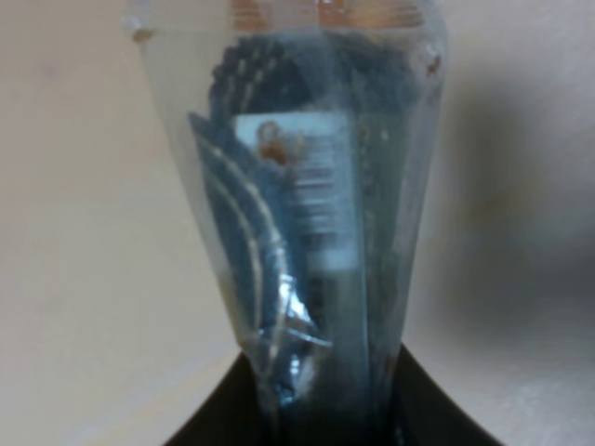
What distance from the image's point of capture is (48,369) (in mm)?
246

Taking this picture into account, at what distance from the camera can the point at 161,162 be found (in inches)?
10.04

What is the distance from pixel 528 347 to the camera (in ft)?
0.82

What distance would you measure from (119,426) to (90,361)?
30mm

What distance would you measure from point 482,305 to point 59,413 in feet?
0.62

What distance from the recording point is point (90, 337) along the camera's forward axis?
9.77 inches

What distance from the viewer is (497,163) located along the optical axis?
254 millimetres

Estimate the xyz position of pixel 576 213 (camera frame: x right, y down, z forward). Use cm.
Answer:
(12.4, -0.3, 25.2)

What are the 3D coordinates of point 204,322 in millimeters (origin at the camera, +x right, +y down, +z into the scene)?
(-41, 46, 250)

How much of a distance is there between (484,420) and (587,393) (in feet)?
0.15

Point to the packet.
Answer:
[308, 213]

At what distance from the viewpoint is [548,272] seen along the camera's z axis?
0.25 m

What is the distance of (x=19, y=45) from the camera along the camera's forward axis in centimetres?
26.1

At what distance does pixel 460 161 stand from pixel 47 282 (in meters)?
0.19

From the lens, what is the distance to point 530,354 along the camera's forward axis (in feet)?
0.82
